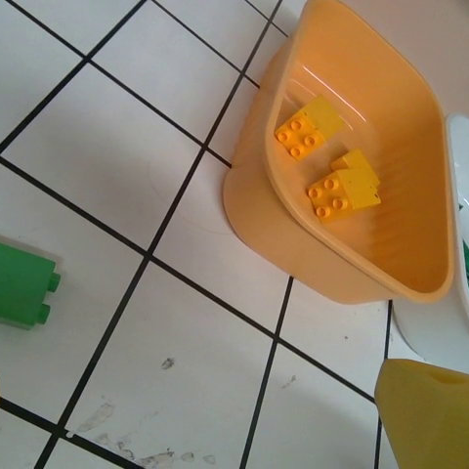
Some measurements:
The green lego brick @ x=1, y=282 vs. the orange tub @ x=390, y=251: which is farther from the gripper fingertips?
a. the orange tub
b. the green lego brick
a. the orange tub
The white tub @ x=447, y=331 left or right of gripper?
a. right
b. left
a. right
Tell me if the gripper is on the right or left side of the yellow lego @ x=314, y=124 as shown in the photo.
a. left
b. right
a. left
To be placed on the white tub @ x=447, y=331, does the yellow lego @ x=314, y=124 have to go down or up in the frame?
a. up
b. down
b. down
Seen from the camera, does the green lego brick @ x=1, y=282 have to move closer or farther to get over to the white tub @ x=447, y=331?
a. closer
b. farther
b. farther
